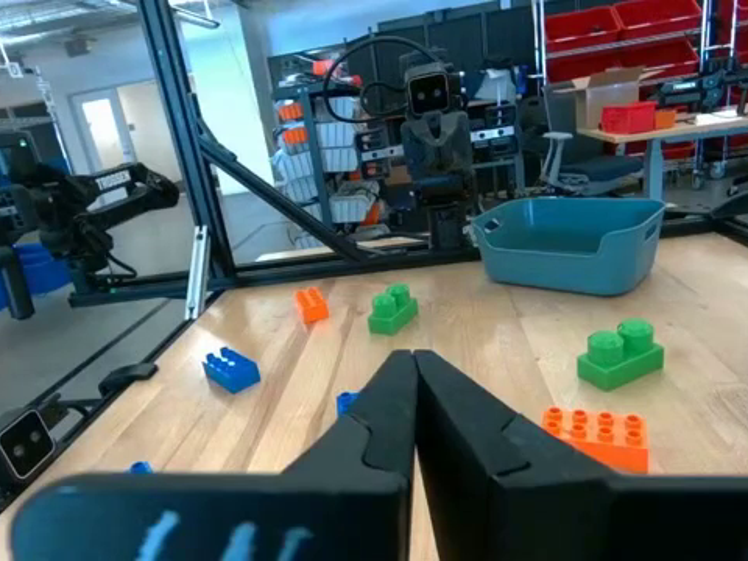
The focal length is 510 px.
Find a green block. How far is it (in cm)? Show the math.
Pixel: (625, 356)
Opposite edges: (578, 372), (651, 340)
Size in pixels = sqrt((651 - 578)^2 + (372 - 340)^2) = 80 px
True size ≈ 6.1 cm
Distance = focal length * true size / size in pixels = 510 * 6.1 / 80 = 38.9 cm
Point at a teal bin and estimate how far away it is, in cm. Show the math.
Pixel: (555, 256)
Opposite edges: (479, 246), (656, 246)
Size in pixels = 656 - 479 = 177 px
True size ≈ 19.0 cm
Distance = focal length * true size / size in pixels = 510 * 19.0 / 177 = 54.7 cm
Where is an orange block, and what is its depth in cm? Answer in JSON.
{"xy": [606, 435], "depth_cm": 31.6}
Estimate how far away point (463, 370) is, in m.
0.455
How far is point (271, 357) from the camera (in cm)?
54.2
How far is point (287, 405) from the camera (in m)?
0.445
